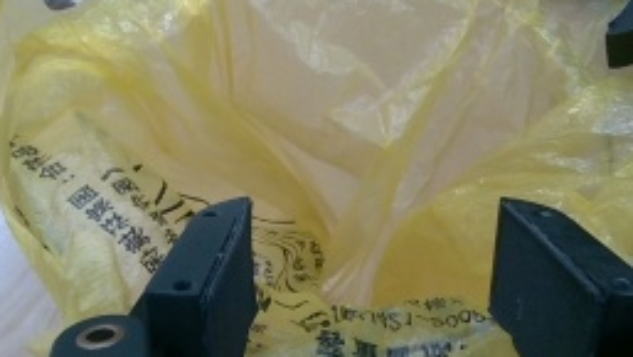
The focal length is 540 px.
Given 4 cm, is the surface at column 580, row 264 nearer the camera than that?
[a] No
[b] Yes
[a]

How far away does the surface at column 619, row 343 sit from the point where this was shot?
[a] 6.9 cm
[b] 10.8 cm
[a]

does the surface at column 555, row 343 sit further than 3 cm away from the lens
[a] Yes
[b] No
[a]

Let me check the distance from the surface at column 580, row 264 to the surface at column 82, row 355.
[a] 4.4 cm
[b] 6.7 cm
[b]

the surface at column 82, row 355 further than 2.8 cm from cam
[a] Yes
[b] No
[a]

